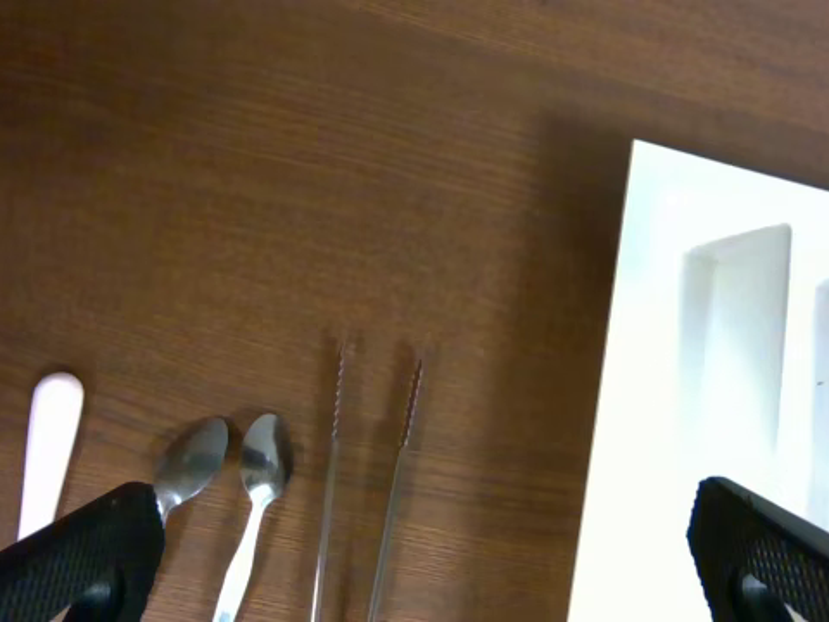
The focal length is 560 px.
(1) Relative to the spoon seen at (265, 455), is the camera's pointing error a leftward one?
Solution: No
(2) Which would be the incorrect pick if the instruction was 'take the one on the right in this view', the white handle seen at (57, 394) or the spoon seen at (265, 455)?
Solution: The white handle
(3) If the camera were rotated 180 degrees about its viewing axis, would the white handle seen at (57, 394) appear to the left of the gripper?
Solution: No
